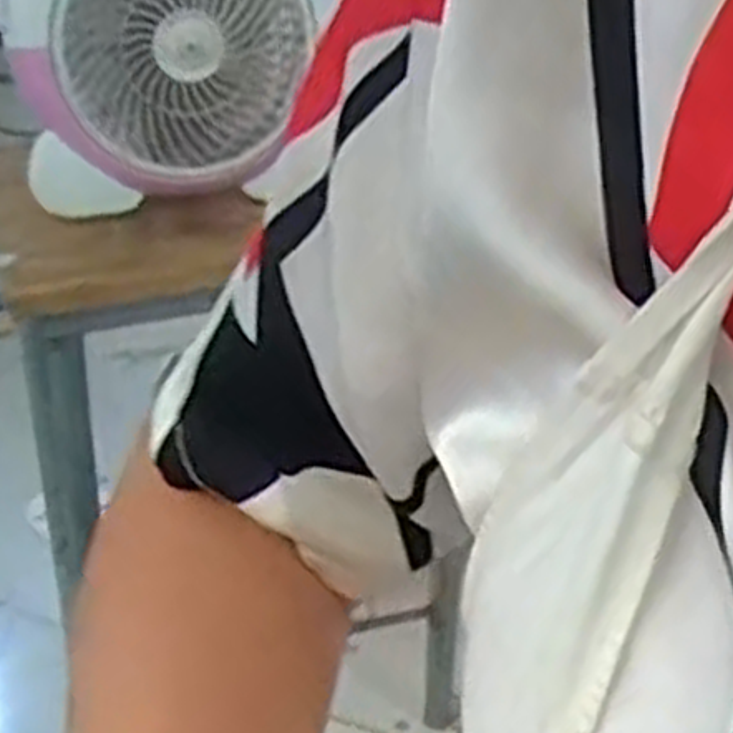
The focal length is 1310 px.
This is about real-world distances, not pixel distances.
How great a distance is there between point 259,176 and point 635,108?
31.22 inches

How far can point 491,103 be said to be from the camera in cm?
24.4

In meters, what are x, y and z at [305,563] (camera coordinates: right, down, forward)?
(-0.018, 0.057, 0.380)

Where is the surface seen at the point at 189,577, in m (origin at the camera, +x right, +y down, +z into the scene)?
(-0.050, 0.060, 0.368)

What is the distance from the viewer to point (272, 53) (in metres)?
0.973

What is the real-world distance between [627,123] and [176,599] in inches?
7.62

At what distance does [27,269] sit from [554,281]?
29.65 inches

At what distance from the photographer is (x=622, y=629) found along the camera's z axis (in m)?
0.233

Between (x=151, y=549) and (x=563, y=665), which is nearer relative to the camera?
(x=563, y=665)

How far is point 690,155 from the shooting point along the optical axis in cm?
22.9

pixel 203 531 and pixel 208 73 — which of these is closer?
pixel 203 531

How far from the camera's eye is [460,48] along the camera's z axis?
0.813 feet

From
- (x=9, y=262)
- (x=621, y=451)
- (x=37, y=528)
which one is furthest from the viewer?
(x=37, y=528)

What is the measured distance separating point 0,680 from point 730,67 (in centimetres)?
123.2

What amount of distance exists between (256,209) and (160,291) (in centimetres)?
11.3

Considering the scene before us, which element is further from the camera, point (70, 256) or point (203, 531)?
point (70, 256)

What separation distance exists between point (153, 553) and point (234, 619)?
0.099 ft

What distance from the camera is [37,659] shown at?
1.351 metres

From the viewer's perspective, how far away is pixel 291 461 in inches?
13.74

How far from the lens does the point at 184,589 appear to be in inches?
14.42

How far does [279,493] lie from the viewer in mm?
354

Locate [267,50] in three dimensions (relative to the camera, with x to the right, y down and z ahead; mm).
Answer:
(-73, -232, 967)

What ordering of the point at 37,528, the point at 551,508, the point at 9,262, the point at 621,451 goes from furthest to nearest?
the point at 37,528
the point at 9,262
the point at 551,508
the point at 621,451
